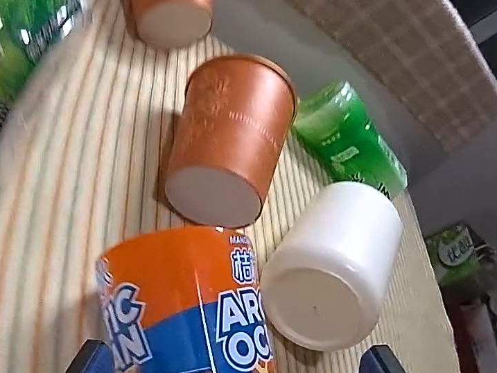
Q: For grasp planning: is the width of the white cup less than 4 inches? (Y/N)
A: Y
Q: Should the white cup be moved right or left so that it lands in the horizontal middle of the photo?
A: left
